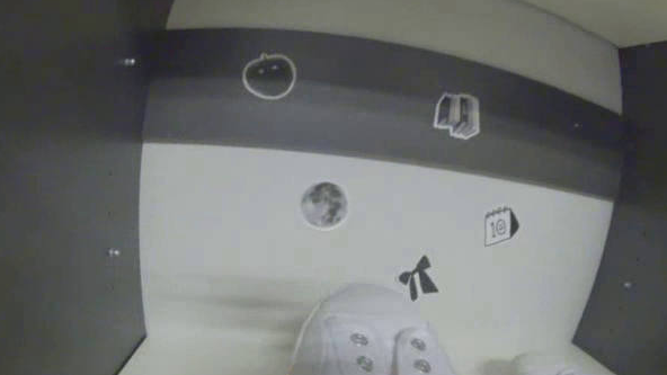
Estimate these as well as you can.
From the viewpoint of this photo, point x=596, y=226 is 36 cm away.
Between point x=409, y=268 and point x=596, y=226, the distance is 26 cm.
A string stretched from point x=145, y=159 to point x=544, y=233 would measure 42 cm.
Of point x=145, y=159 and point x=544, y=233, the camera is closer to point x=145, y=159.
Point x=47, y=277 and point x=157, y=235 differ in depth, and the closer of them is point x=47, y=277.
